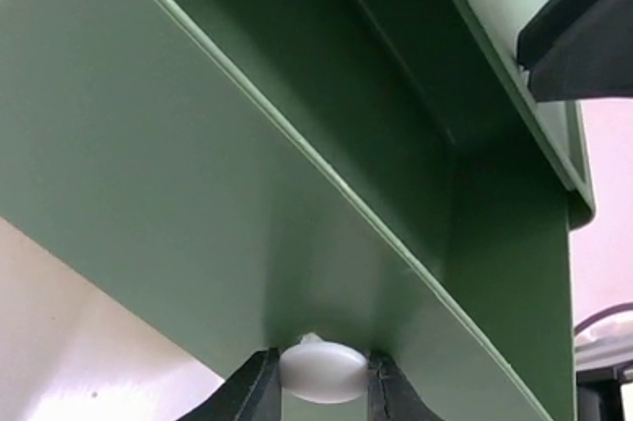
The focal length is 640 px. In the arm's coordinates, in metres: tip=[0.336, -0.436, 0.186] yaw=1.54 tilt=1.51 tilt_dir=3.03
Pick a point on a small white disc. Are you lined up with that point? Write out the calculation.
Small white disc: at (321, 371)
Spot straight below the gripper: (319, 369)
Offset right in the image ≈ -0.006 m
Offset up in the image ≈ -0.005 m
Image right, in the arm's axes = (cos(yaw), sin(yaw)) = (cos(1.54), sin(1.54)) = (0.031, 1.000)
Image up, in the arm's axes = (-sin(yaw), cos(yaw)) = (-1.000, 0.031)
Move = offset right * image right + offset up * image up = -0.006 * (0.031, 1.000) + (-0.005) * (-1.000, 0.031) = (0.005, -0.006) m
Target = tip + move = (0.336, -0.436) + (0.005, -0.006) = (0.341, -0.442) m
Distance to move = sqrt(0.005^2 + (-0.006)^2) = 0.008 m
Lined up (within 0.02 m)? 0.008 < 0.02, so yes
